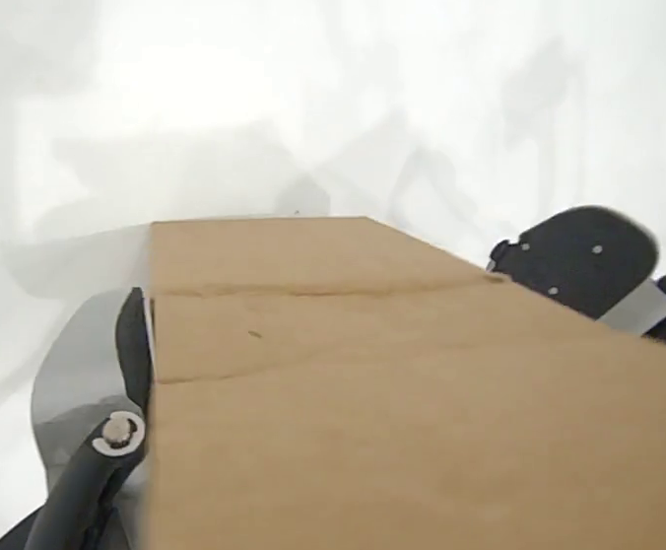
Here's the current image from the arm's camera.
* **3D dist the spot at pixel (75, 5) to the spot at pixel (130, 76):** 2.4 cm
* **the spot at pixel (594, 52) range from camera:** 30.1 cm
* **sensor-to-spot at pixel (25, 510) distance:** 15.5 cm
* **camera depth of the spot at pixel (139, 122):** 15.3 cm
* **viewer distance to the spot at pixel (130, 76):** 14.8 cm
* **deeper of the spot at pixel (492, 70) and the spot at pixel (29, 157):** the spot at pixel (492, 70)
